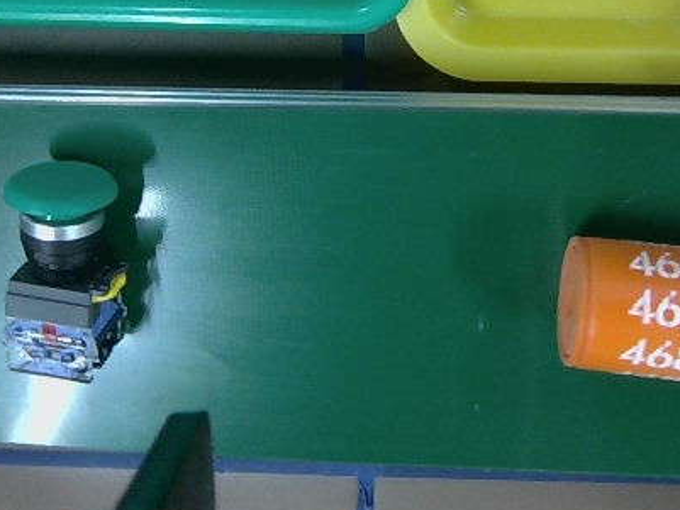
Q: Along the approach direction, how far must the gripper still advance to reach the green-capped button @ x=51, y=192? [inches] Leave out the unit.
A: 5.2
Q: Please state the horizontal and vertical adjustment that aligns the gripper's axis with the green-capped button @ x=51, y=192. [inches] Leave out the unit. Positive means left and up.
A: (5.4, 1.0)
